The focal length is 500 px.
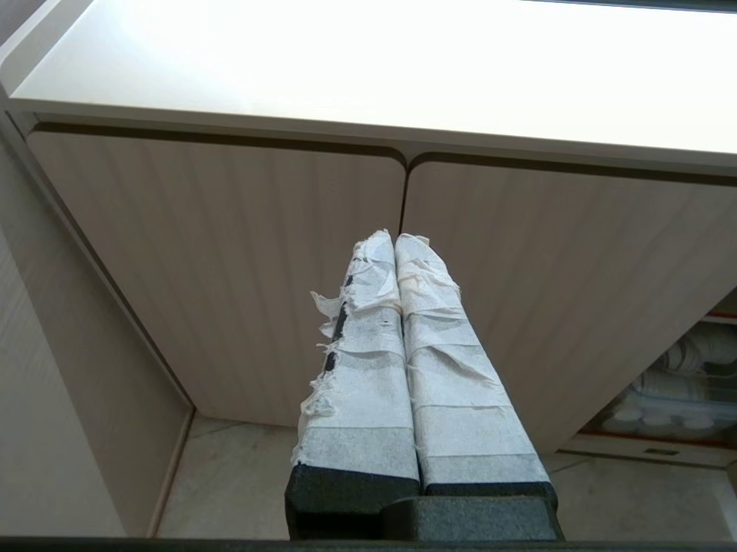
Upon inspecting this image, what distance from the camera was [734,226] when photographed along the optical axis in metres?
0.538

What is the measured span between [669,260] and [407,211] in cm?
31.2

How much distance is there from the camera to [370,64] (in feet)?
1.764

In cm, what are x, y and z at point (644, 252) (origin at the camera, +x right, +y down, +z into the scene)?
(31.8, -2.7, 58.7)

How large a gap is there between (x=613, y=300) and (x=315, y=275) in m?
0.400

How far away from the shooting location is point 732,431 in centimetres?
113.8

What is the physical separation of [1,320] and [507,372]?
750 mm

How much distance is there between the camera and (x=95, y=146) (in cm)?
52.7

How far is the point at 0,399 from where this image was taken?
23.70 inches

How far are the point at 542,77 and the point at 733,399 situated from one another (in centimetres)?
86.9

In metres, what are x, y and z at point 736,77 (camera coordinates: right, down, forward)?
(0.397, -0.215, 0.552)

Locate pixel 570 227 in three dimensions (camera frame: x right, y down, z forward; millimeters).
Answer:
(224, -55, 567)

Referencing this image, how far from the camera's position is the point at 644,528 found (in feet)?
3.761

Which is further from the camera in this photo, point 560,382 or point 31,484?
point 560,382

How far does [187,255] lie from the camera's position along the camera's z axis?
68.0cm

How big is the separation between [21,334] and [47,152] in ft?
0.816

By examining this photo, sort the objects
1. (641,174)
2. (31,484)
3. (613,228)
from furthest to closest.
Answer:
1. (31,484)
2. (613,228)
3. (641,174)

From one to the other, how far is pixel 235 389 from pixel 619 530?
92.1 cm

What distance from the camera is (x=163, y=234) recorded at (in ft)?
2.116

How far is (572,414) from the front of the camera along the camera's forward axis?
38.72 inches

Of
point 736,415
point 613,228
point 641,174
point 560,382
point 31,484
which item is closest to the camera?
point 641,174

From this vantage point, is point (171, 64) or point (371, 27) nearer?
point (171, 64)

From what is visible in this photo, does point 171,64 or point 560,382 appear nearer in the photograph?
point 171,64
